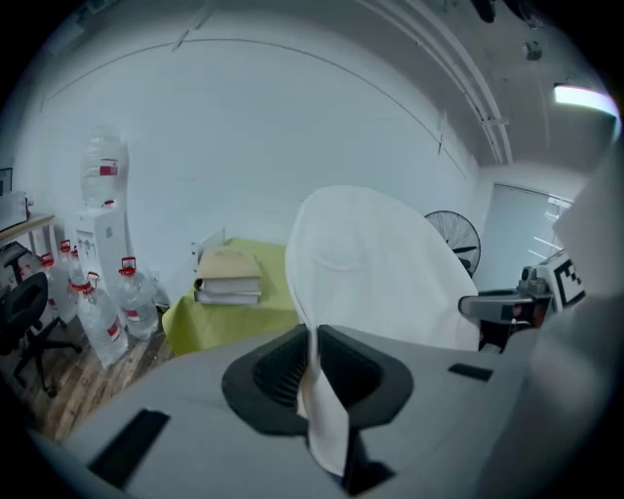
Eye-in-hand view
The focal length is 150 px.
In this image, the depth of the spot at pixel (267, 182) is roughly 918mm.
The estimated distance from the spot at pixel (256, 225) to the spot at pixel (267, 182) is 304mm.
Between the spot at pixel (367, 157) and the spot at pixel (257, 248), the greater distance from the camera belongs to the spot at pixel (367, 157).
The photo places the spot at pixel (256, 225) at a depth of 990mm.
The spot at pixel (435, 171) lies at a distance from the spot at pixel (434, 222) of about 621mm.
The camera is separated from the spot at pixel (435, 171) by 1272mm.
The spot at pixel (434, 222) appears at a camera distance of 1290mm.
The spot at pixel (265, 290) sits 486mm from the camera.
